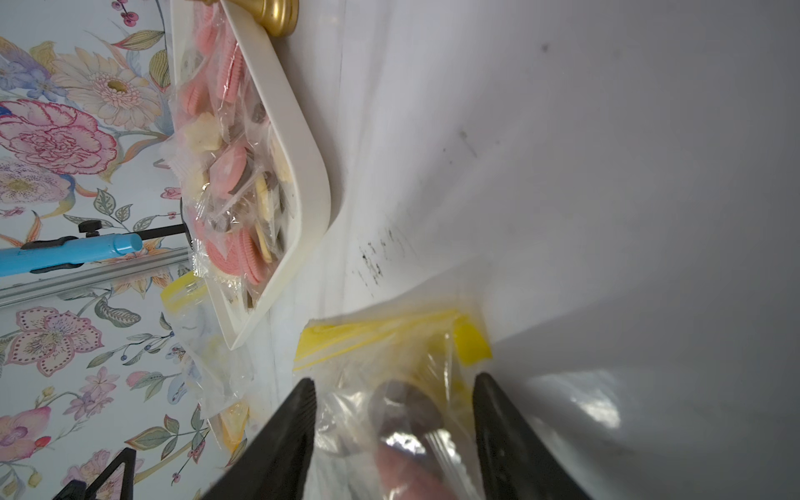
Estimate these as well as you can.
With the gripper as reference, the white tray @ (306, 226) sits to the left.
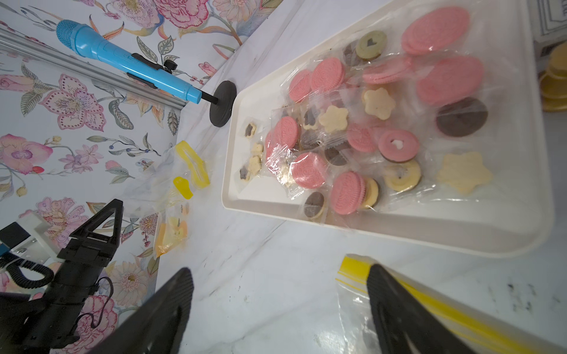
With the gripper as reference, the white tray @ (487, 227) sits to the right.
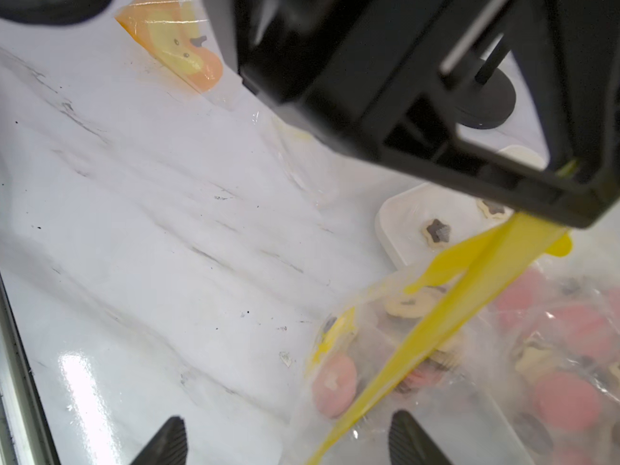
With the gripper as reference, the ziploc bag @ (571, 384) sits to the right.
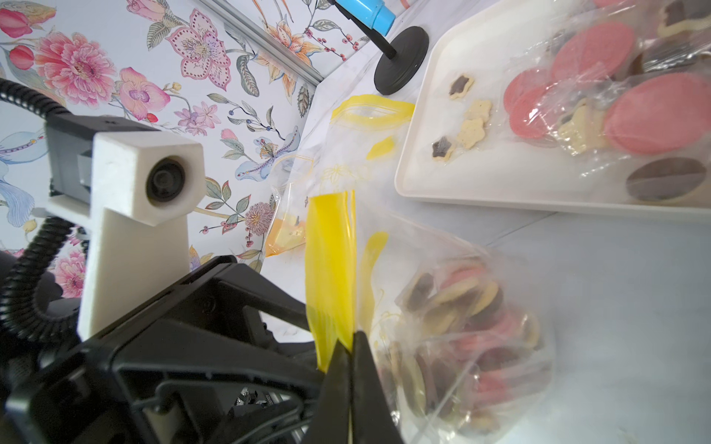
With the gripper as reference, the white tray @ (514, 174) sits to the right.
